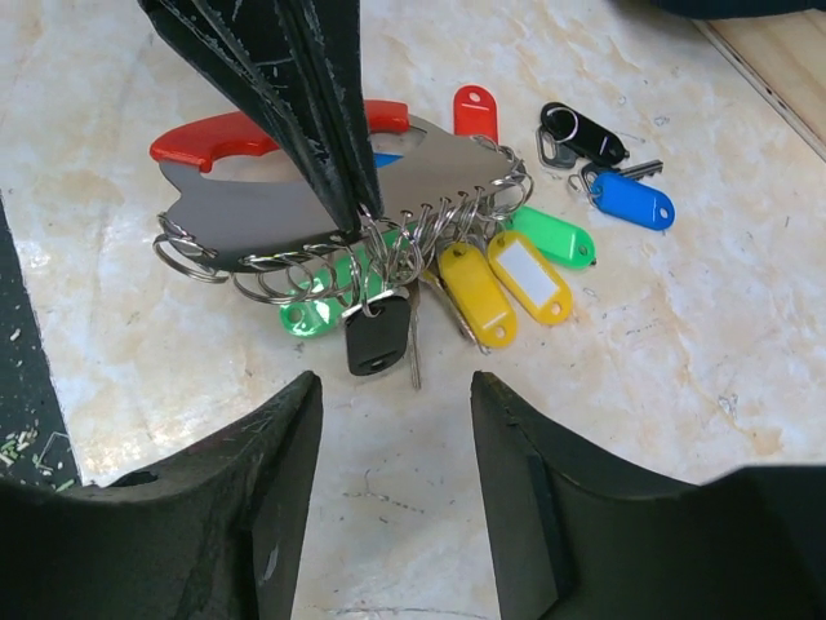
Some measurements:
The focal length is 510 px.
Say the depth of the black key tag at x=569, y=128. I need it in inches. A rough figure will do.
The black key tag at x=569, y=128 sits about 10 in away.
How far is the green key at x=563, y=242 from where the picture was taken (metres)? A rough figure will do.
0.24 m from the camera.
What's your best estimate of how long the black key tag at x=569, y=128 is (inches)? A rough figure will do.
Looks like 2 in.
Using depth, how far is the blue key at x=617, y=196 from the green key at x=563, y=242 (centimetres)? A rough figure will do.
The distance is about 4 cm.
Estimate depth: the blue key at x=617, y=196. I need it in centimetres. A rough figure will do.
Maybe 25 cm.
